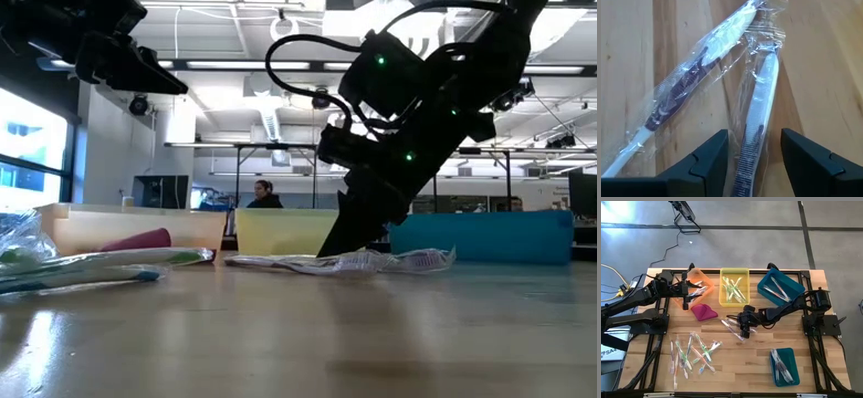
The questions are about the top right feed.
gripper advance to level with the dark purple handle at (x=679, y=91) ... 18 mm
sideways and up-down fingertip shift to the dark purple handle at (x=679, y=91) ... left by 48 mm and up by 20 mm
